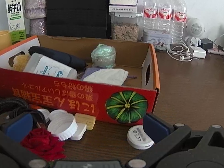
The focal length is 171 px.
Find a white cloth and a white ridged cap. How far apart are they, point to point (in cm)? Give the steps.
White cloth: at (108, 75), depth ≈ 33.5 cm
White ridged cap: at (63, 125), depth ≈ 22.2 cm
Difference across the image ≈ 9.9 cm
Depth difference = 33.5 - 22.2 = 11.3 cm
Total distance = √(difference across the image² + depth difference²) = √(9.9² + 11.3²) = 15.0 cm
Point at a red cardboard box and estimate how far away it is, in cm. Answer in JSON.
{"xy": [70, 94], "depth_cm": 24.8}
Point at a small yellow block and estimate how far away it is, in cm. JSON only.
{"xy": [86, 120], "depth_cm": 24.6}
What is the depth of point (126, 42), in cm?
41.7
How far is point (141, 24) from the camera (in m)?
0.64
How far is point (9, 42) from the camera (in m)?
0.55
